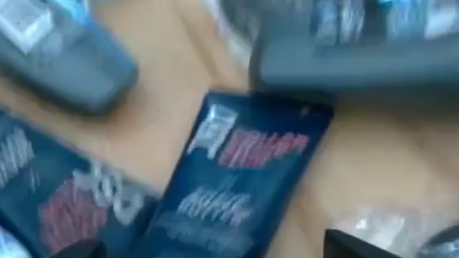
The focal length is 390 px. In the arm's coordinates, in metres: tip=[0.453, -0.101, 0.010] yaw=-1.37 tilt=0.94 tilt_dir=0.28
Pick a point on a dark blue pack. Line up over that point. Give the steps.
Dark blue pack: at (208, 221)
Spot straight below the gripper: (211, 245)
Error right in the image: about -0.001 m
Error up in the image: about 0.007 m
Image right, in the arm's axes = (cos(yaw), sin(yaw)) = (cos(-1.37), sin(-1.37)) = (0.199, -0.980)
Image up, in the arm's axes = (-sin(yaw), cos(yaw)) = (0.980, 0.199)
Move = error right * image right + error up * image up = -0.001 * (0.199, -0.980) + 0.007 * (0.980, 0.199) = (0.007, 0.002) m
Goal = tip + move = (0.453, -0.101) + (0.007, 0.002) = (0.460, -0.099) m
Length of the move = sqrt(0.007^2 + 0.002^2) = 0.007 m
Lined up before the move (within 0.02 m)? 0.007 < 0.02, so yes
